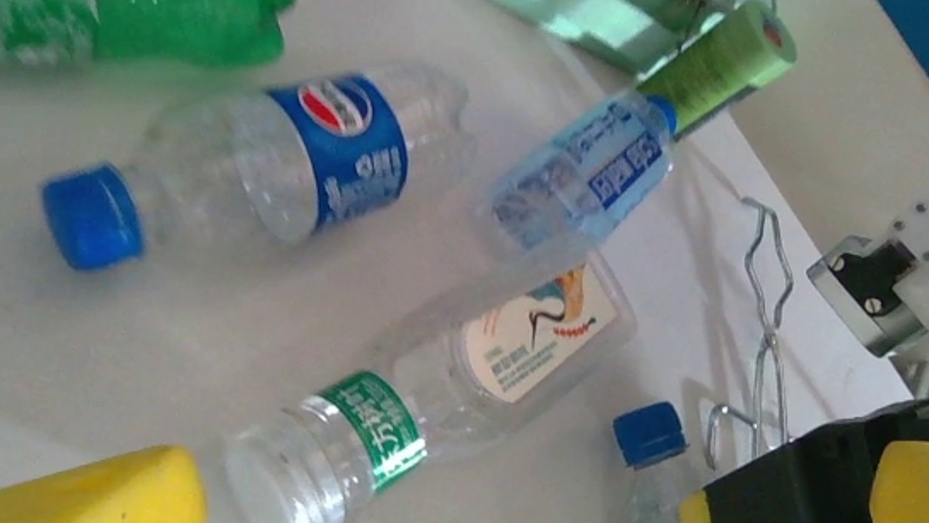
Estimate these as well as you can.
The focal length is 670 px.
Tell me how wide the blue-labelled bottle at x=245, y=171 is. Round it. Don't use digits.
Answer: Five centimetres.
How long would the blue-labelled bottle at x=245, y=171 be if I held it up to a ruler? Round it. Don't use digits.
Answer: Fifteen centimetres.
